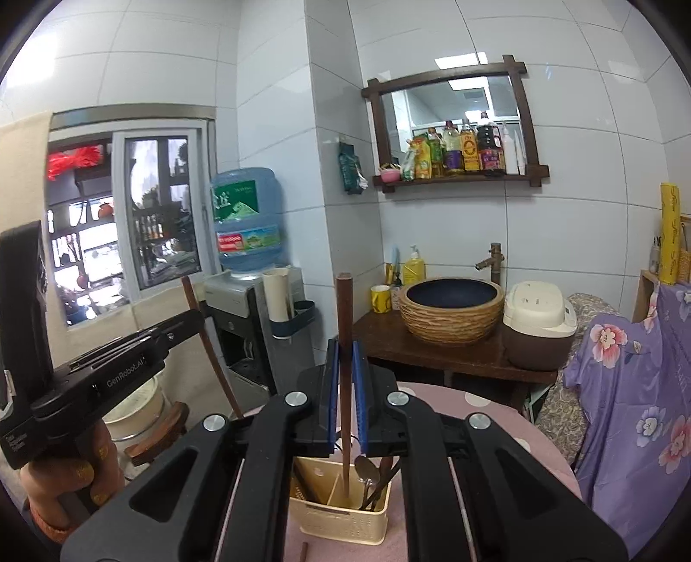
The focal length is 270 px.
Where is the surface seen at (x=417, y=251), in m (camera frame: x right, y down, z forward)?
(0.332, -0.127, 1.169)

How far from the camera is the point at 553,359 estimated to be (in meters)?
0.53

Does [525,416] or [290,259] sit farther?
[290,259]

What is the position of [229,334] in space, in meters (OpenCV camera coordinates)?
(-0.488, 0.235, 1.047)

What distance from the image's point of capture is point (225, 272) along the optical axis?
1.12 m

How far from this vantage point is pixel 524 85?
67.6 cm

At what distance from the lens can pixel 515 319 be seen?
23.27 inches

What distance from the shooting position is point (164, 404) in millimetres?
598

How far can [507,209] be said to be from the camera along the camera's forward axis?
0.91 metres

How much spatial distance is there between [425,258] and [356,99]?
0.83 meters

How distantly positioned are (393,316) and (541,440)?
2.620ft

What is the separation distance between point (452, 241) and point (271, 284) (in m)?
0.77

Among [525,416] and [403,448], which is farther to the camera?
[525,416]

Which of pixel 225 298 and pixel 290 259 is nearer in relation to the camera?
pixel 225 298

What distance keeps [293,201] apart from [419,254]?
610 millimetres

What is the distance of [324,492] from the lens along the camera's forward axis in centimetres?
29.6

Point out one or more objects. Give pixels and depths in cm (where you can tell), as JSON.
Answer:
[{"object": "purple floral cloth", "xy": [638, 389]}, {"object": "rice cooker", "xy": [538, 328], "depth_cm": 53.4}, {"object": "water dispenser", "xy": [245, 302]}, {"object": "woven basin", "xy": [451, 309], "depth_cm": 74.5}, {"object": "dark wooden counter", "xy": [454, 359], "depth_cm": 73.4}, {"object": "pink dotted tablecloth", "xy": [504, 419], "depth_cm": 45.4}]

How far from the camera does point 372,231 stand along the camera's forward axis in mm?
1204
